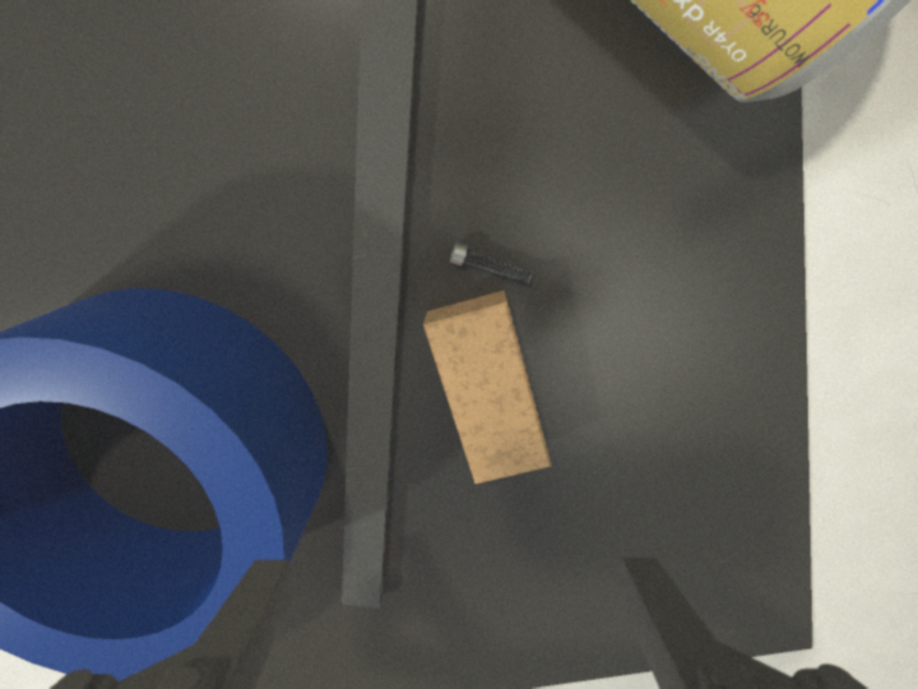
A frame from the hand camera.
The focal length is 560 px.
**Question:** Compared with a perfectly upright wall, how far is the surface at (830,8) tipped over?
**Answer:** around 58°

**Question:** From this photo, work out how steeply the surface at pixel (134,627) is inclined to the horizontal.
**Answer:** around 90°

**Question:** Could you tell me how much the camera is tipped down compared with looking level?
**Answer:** around 70°

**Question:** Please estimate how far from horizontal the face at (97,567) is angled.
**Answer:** around 90°

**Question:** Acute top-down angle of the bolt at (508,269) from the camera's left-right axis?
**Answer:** around 18°

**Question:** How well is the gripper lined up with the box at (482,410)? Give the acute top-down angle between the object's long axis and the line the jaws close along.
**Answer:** around 74°

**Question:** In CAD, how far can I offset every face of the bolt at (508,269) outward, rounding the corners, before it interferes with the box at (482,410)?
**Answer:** around 4mm

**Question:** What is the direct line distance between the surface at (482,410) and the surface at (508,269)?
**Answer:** around 43mm

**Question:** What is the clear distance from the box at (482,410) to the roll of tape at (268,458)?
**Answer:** around 45mm

